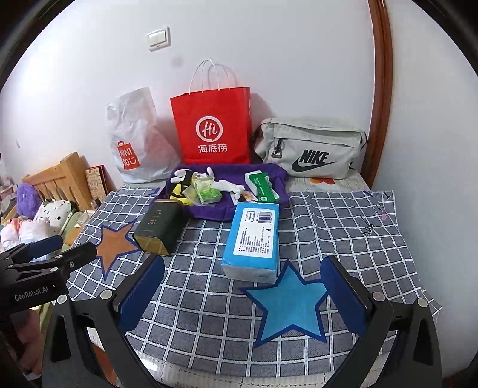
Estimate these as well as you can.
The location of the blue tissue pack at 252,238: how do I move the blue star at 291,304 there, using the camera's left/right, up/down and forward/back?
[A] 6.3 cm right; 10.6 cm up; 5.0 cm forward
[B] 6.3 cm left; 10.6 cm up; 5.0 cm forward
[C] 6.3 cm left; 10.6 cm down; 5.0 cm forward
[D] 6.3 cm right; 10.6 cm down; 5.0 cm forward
B
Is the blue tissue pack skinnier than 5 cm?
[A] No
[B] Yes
A
